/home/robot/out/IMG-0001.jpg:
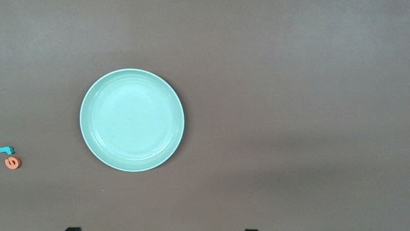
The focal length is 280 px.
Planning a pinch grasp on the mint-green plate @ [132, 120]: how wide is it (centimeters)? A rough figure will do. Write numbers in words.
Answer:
Twenty centimetres.
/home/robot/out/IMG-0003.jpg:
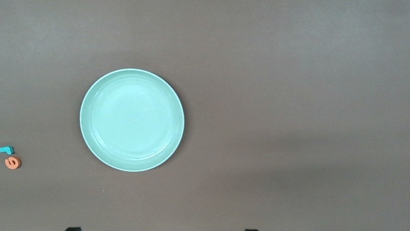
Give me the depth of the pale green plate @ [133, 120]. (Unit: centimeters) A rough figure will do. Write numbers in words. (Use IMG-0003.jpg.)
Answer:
Fifty-four centimetres.
